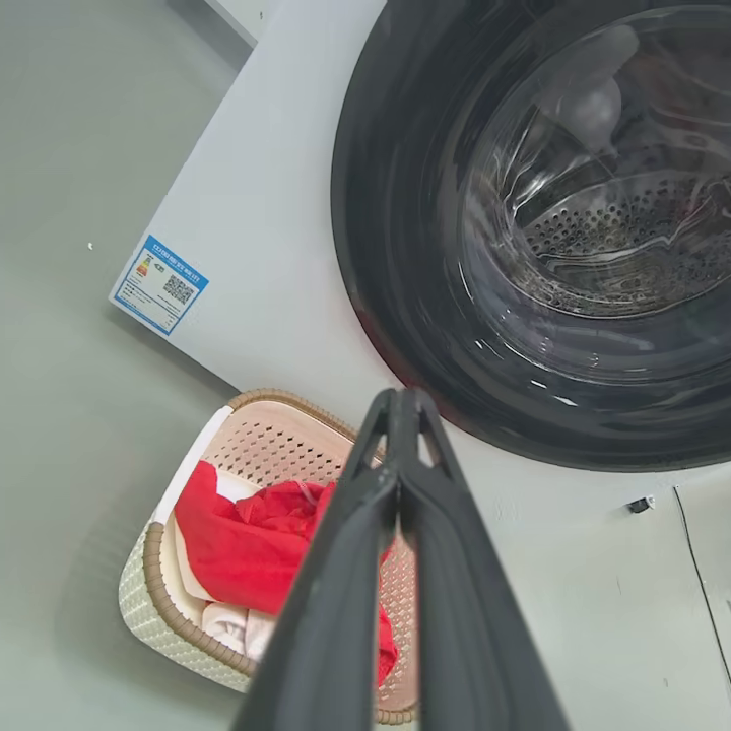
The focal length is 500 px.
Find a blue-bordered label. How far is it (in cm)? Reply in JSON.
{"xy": [162, 285], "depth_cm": 49.0}
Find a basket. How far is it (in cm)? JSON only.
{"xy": [275, 440], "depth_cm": 46.9}
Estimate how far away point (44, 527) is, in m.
0.420
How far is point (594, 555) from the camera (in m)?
1.104
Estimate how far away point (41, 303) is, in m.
0.514
